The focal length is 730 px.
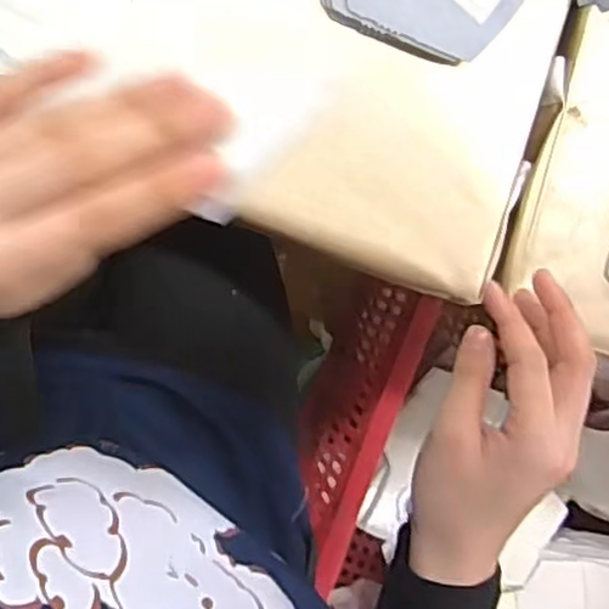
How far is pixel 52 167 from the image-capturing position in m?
0.208

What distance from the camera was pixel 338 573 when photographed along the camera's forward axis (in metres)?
0.663

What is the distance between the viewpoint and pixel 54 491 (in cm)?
31.1

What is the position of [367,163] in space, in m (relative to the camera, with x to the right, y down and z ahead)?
(0.038, -0.094, 0.472)

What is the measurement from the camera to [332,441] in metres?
0.782

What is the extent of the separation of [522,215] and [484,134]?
57mm

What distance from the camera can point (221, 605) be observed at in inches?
13.14

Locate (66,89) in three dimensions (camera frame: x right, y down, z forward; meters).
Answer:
(-0.075, -0.068, 0.213)

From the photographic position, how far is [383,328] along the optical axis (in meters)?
0.755

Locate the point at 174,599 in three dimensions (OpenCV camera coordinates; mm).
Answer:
(-55, 112, 319)

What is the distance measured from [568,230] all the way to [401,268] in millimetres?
110

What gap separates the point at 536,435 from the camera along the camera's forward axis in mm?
398

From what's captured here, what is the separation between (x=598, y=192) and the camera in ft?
1.638

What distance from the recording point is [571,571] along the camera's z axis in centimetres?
87.5

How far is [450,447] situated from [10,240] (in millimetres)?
265

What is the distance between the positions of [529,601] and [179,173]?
30.37 inches

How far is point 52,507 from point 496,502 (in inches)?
8.67
